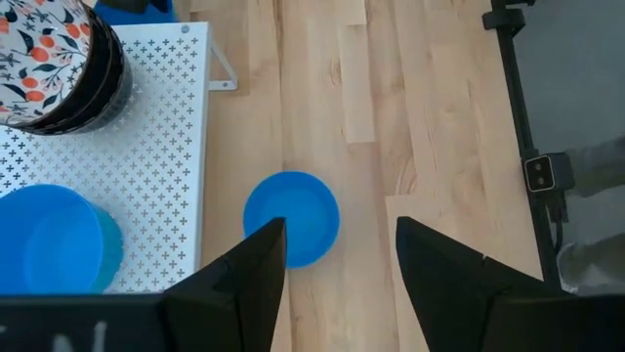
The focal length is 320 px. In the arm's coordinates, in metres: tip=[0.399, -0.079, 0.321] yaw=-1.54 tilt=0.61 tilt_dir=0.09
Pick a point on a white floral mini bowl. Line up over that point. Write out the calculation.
White floral mini bowl: at (44, 24)
Spot straight below the gripper: (333, 256)
Gap right in the image ≈ -0.261 m
Gap up in the image ≈ 0.198 m
Image right, in the arm's axes = (cos(yaw), sin(yaw)) = (cos(-1.54), sin(-1.54)) = (0.031, -1.000)
Image up, in the arm's axes = (-sin(yaw), cos(yaw)) = (1.000, 0.031)
Move = gap right * image right + gap up * image up = -0.261 * (0.031, -1.000) + 0.198 * (1.000, 0.031) = (0.190, 0.267) m
Goal = tip + move = (0.399, -0.079) + (0.190, 0.267) = (0.589, 0.188) m
Length of the move = sqrt(0.190^2 + 0.267^2) = 0.328 m
Lined up already (within 0.02 m)? 0.328 >= 0.02, so no
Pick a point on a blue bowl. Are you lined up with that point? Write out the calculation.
Blue bowl: at (62, 252)
Spot straight below the gripper: (333, 256)
Gap right in the image ≈ -0.267 m
Gap up in the image ≈ -0.001 m
Image right, in the arm's axes = (cos(yaw), sin(yaw)) = (cos(-1.54), sin(-1.54)) = (0.031, -1.000)
Image up, in the arm's axes = (-sin(yaw), cos(yaw)) = (1.000, 0.031)
Move = gap right * image right + gap up * image up = -0.267 * (0.031, -1.000) + (-0.001) * (1.000, 0.031) = (-0.009, 0.267) m
Goal = tip + move = (0.399, -0.079) + (-0.009, 0.267) = (0.390, 0.188) m
Length of the move = sqrt((-0.009)^2 + 0.267^2) = 0.267 m
Lined up (within 0.02 m)? 0.267 >= 0.02, so no
